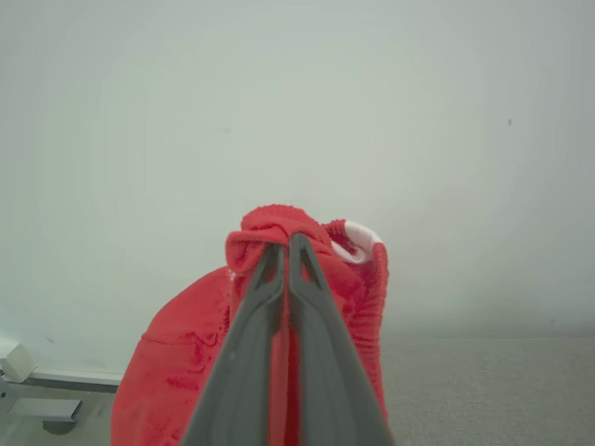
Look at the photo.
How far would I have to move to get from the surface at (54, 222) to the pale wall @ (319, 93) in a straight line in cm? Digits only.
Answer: 48.5
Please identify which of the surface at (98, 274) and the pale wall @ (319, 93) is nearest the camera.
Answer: pale wall @ (319, 93)
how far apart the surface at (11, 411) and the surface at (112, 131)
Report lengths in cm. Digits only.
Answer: 67.1
